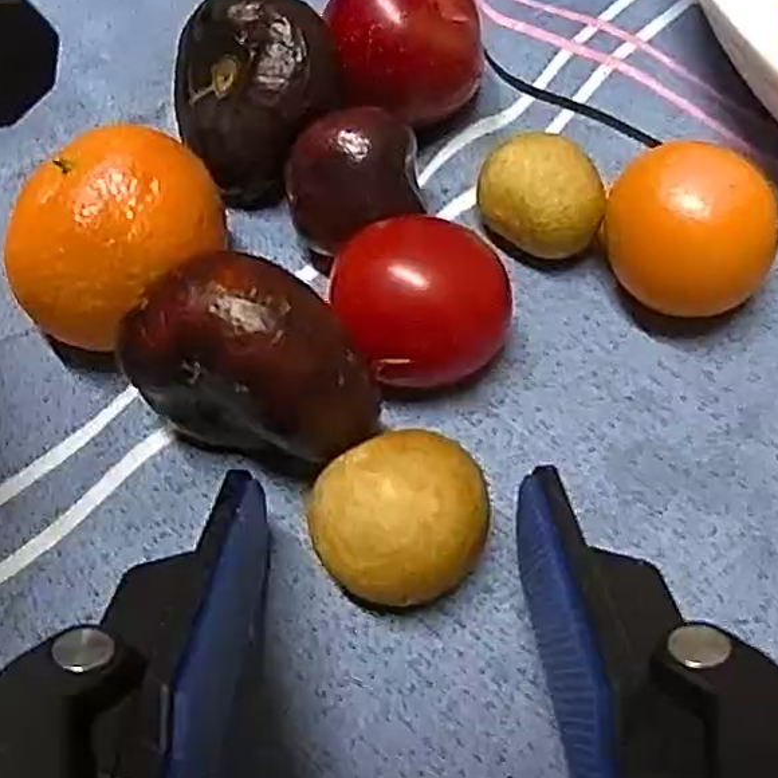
**If I want to set a napkin beside the red tomato at (419, 302) on the side facing the large orange mandarin at (114, 236), which side of the red tomato at (419, 302) is that in the image, left or right?**
left

**To push the large orange mandarin at (114, 236) aside, should the gripper travel along the left or right part of the frame?**
left

**Is the dark brown wrinkled oblong fruit at (248, 357) neither right of the centre nor in the exact middle of the photo?**
yes

**With x increasing toward the image's left edge, which of the small round yellow-brown fruit at (397, 517) or the dark brown wrinkled oblong fruit at (248, 357) has the larger x?**
the dark brown wrinkled oblong fruit

**Zoomed in at the top of this image and scrolling down, which of the small round yellow-brown fruit at (397, 517) or the dark brown wrinkled oblong fruit at (248, 357) comes into view first?**
the dark brown wrinkled oblong fruit

**If you slide a card upward over the picture from the bottom, which of the small round yellow-brown fruit at (397, 517) or the dark brown wrinkled oblong fruit at (248, 357) disappears sooner?**
the small round yellow-brown fruit

